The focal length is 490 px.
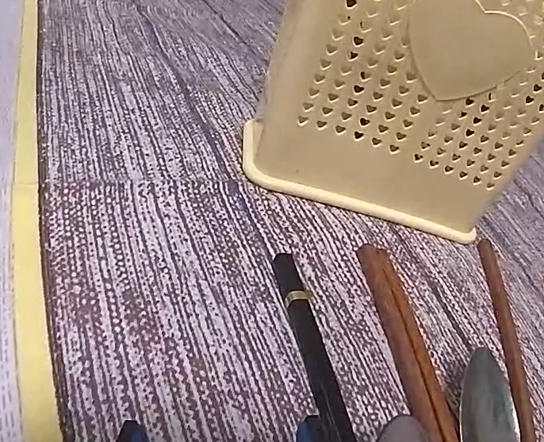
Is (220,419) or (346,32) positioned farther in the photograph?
(346,32)

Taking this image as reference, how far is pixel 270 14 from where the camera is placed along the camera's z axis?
1.533ft

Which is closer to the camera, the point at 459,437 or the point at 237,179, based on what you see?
the point at 459,437

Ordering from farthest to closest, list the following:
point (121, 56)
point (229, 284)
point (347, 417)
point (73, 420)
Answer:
point (121, 56)
point (229, 284)
point (347, 417)
point (73, 420)

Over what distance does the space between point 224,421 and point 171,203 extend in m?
0.098

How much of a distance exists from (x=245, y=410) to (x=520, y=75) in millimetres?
175

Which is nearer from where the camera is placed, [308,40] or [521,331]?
[308,40]

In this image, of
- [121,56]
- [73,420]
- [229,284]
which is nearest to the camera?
[73,420]

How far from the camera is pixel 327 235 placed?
0.212m

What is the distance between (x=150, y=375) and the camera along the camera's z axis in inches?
5.34

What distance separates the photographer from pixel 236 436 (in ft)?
0.425

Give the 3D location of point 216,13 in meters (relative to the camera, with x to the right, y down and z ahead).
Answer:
(-0.047, -0.194, 0.422)

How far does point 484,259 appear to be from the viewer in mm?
245

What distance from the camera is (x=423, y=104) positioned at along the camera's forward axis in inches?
7.85

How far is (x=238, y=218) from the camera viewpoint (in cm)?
20.4

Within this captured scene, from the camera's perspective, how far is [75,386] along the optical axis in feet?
0.410

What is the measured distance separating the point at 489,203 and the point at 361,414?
0.142m

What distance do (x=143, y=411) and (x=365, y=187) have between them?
0.492 ft

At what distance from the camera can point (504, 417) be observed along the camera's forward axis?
147 mm

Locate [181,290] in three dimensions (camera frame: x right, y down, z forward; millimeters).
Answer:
(-31, 24, 165)

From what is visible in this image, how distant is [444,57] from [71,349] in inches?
6.89

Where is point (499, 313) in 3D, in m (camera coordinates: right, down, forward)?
(0.110, 0.040, 0.213)

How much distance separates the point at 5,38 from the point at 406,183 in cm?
26.7
